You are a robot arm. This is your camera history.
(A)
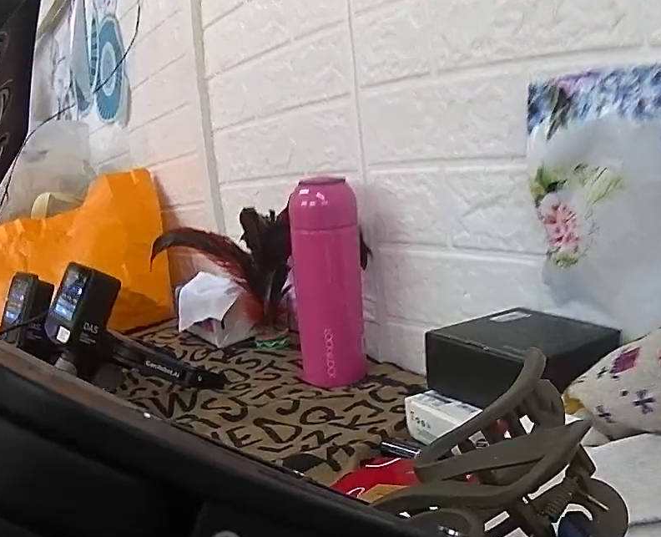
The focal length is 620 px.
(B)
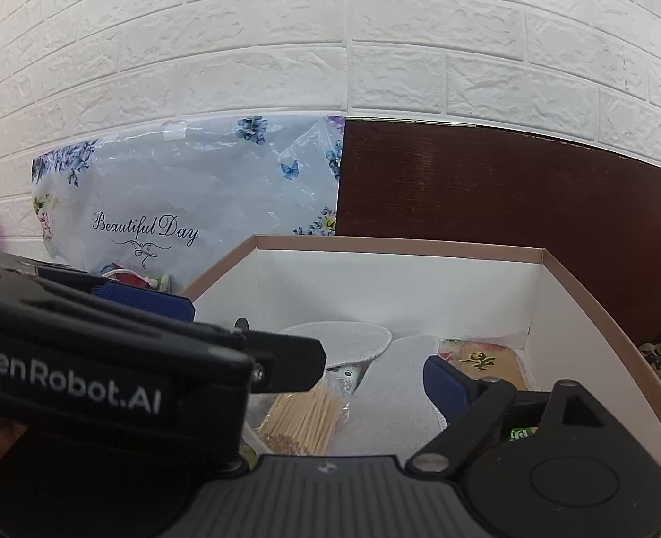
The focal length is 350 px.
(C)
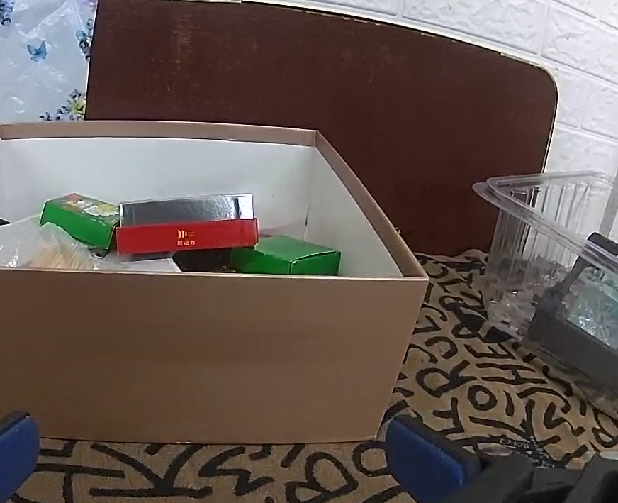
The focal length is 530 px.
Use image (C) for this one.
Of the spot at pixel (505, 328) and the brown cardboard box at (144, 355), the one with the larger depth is the spot at pixel (505, 328).
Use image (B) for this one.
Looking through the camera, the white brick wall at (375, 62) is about thirty-two centimetres away.
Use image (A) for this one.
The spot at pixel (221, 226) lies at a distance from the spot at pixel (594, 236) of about fifty-nine centimetres.
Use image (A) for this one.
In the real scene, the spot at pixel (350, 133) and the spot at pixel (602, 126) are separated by twenty-nine centimetres, point to point.
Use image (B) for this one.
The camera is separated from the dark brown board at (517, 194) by thirty centimetres.
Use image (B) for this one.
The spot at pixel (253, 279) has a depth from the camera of thirty-five centimetres.
